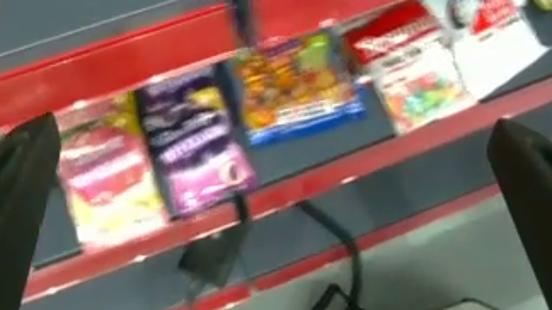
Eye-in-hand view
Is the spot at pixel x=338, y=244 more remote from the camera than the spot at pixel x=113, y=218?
yes
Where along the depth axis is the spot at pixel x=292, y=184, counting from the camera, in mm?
759 millimetres
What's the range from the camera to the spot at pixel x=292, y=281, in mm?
1188 millimetres
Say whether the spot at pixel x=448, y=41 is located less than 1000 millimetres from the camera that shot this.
yes
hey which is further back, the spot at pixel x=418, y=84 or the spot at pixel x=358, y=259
the spot at pixel x=358, y=259
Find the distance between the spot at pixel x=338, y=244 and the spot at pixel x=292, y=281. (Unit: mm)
137 millimetres
